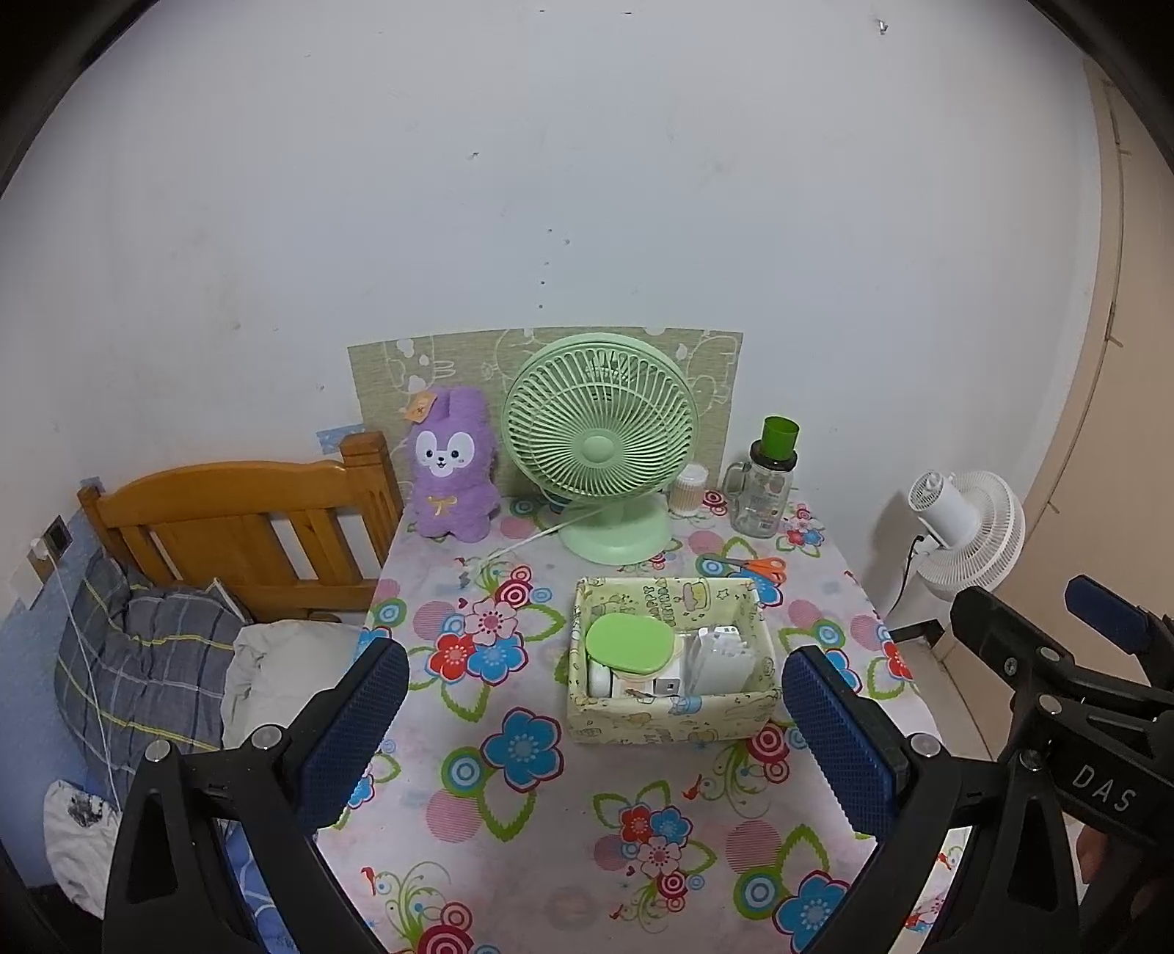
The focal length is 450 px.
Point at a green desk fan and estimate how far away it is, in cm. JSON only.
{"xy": [600, 448], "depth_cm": 47.4}
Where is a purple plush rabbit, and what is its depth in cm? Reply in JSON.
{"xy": [450, 467], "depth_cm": 61.7}
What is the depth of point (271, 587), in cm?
80.8
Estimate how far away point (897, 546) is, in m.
0.975
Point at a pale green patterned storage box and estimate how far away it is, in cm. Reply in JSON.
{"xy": [672, 716], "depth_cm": 37.3}
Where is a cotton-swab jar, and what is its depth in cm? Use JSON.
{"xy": [688, 490], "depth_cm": 70.1}
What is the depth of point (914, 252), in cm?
53.2
